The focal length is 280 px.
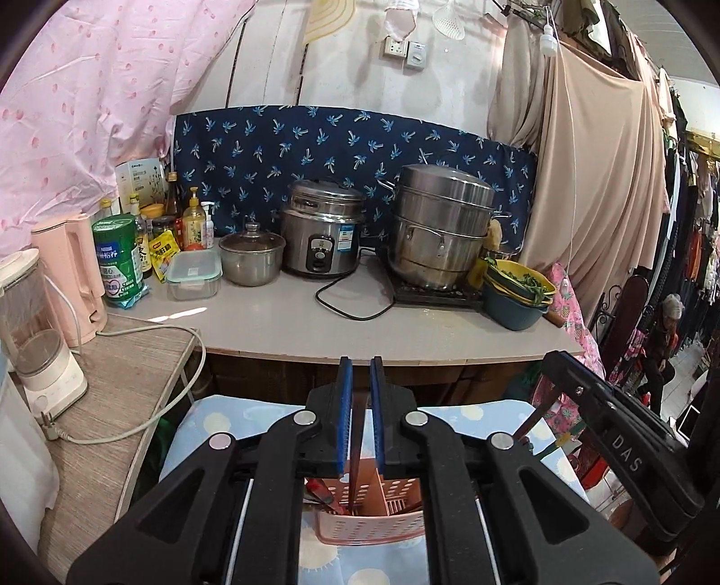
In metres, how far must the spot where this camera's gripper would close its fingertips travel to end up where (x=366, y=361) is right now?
0.409

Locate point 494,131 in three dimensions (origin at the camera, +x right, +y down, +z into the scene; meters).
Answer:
(0.585, -0.698, 0.959)

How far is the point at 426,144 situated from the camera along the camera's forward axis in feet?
2.910

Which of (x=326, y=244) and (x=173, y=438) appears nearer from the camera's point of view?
(x=173, y=438)

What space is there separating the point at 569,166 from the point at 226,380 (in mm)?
1427

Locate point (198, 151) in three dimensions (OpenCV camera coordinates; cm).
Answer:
(-60.8, -52.1, 80.7)

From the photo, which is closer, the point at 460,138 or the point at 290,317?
the point at 290,317

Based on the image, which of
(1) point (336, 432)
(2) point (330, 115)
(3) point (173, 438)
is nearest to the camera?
(1) point (336, 432)

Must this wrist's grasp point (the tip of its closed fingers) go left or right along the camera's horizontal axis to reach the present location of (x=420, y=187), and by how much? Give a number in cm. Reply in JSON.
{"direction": "right", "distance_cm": 15.0}

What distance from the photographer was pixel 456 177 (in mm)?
608

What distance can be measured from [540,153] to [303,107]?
931mm

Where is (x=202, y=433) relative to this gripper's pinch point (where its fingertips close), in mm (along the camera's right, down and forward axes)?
(-249, 189, 210)

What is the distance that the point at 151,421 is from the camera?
26.2cm

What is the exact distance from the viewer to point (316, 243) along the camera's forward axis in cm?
72.7

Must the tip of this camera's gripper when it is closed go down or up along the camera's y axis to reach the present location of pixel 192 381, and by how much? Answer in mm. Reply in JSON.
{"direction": "down", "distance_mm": 102}

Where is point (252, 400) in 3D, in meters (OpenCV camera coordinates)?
(-0.191, 0.192, 0.432)

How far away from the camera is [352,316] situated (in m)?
0.652

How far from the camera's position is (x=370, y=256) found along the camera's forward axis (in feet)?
3.428

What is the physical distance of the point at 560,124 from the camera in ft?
2.426

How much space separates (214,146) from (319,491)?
1065mm

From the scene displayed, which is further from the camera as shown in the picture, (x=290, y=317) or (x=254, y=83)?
(x=254, y=83)

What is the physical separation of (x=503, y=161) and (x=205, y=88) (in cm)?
123.8

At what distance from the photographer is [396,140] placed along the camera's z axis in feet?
2.860

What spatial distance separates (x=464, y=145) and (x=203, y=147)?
98.3 cm

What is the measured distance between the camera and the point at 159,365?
14.27 inches

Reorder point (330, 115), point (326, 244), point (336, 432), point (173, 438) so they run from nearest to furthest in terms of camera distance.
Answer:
point (336, 432)
point (173, 438)
point (326, 244)
point (330, 115)

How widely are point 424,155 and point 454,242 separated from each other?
1.432 feet
